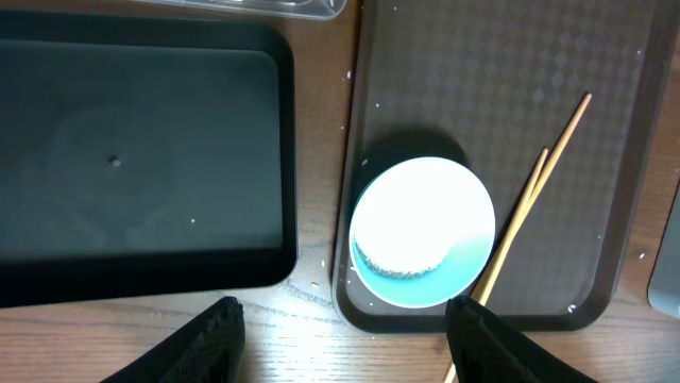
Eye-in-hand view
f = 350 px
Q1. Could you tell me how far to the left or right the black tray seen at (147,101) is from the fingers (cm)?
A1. 14.5 to the left

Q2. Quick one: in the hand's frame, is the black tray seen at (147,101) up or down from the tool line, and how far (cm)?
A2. 2.0 up

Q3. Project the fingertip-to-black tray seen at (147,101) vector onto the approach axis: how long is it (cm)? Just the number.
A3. 18.9

